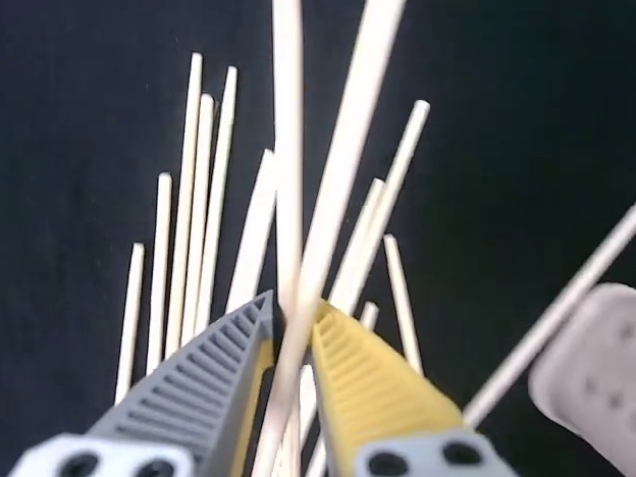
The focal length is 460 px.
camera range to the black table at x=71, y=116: 0.21 meters
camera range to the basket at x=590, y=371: 0.21 meters
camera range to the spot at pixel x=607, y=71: 0.21 meters
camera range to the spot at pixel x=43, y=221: 0.21 meters
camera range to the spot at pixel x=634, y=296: 0.21 meters
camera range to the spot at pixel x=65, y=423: 0.22 meters
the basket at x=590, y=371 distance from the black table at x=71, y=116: 0.26 meters
